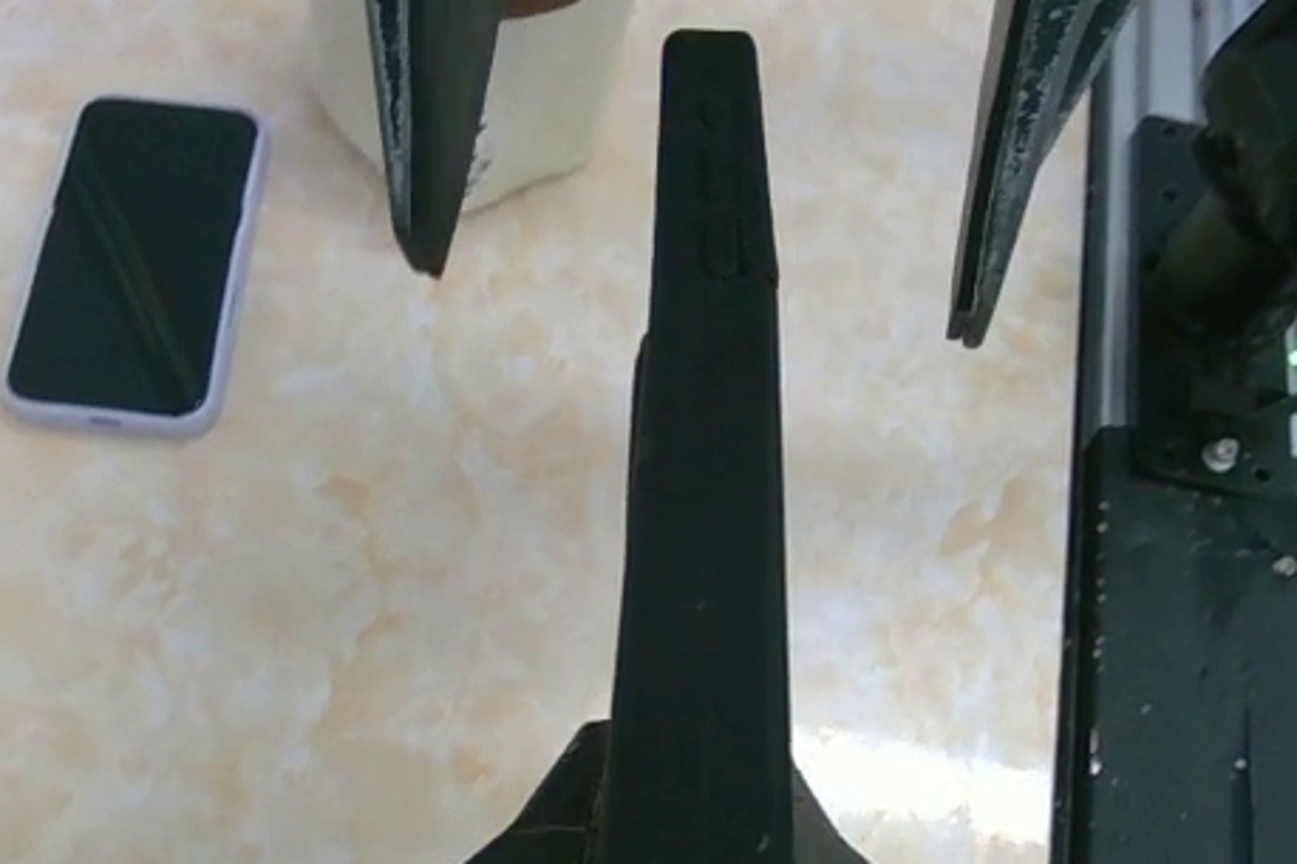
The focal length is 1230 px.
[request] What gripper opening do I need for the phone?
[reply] Around 7.6 centimeters, I'd say.
